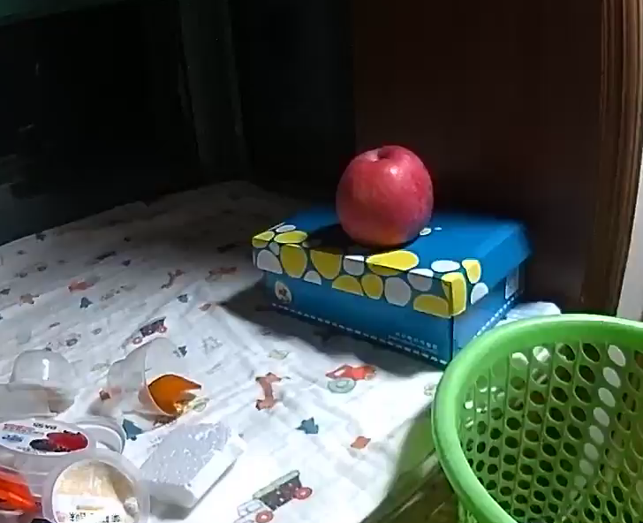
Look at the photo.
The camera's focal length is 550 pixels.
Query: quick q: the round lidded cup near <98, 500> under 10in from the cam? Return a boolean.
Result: false
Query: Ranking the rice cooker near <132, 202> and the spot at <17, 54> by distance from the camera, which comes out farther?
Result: not visible
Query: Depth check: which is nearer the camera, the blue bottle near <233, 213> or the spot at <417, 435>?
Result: not found
